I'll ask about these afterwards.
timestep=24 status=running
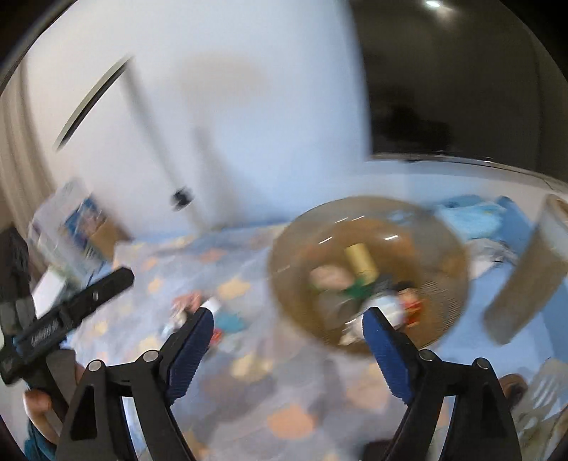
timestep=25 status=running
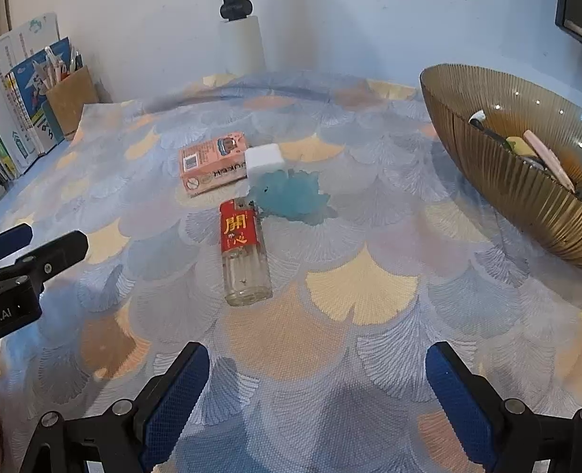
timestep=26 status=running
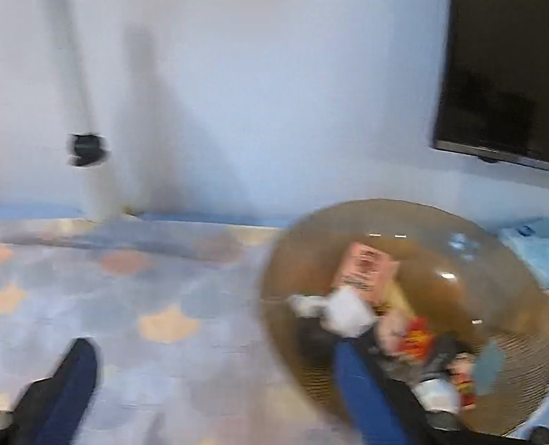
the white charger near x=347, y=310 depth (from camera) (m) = 0.284
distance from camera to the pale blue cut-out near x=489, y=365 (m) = 0.305
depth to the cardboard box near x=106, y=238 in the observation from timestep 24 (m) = 0.490
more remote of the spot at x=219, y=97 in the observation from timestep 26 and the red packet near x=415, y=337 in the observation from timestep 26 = spot at x=219, y=97 in the observation from timestep 26
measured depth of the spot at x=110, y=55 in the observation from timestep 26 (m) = 0.371
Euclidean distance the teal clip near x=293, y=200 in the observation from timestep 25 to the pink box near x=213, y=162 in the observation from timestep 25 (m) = 0.075
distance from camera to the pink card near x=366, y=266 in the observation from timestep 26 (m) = 0.371
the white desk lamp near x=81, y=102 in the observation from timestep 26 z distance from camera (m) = 0.329
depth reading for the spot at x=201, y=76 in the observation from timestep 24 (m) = 0.276
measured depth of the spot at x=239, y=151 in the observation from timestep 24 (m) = 0.382
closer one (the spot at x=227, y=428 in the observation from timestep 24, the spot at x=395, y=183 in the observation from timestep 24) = spot at x=227, y=428 in the observation from timestep 24
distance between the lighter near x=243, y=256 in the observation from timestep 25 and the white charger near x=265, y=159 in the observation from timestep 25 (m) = 0.070
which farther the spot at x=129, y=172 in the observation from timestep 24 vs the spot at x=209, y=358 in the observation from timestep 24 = spot at x=129, y=172 in the observation from timestep 24
